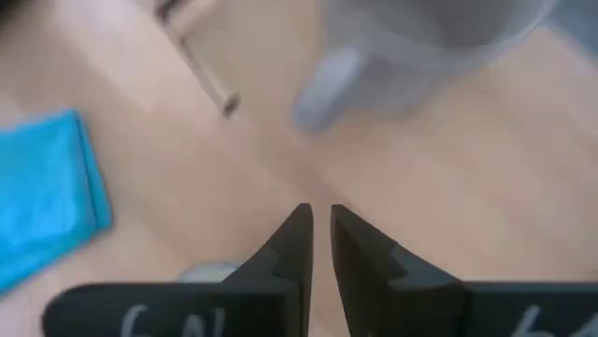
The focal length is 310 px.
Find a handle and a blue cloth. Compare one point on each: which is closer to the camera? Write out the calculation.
Handle: pixel (319, 106), depth: about 12.6 cm
Blue cloth: pixel (54, 205), depth: about 33.5 cm
Comparison: 12.6 < 33.5
Closer: handle
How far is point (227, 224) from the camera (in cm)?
34.4
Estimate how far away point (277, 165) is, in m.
0.35
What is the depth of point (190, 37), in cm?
22.1
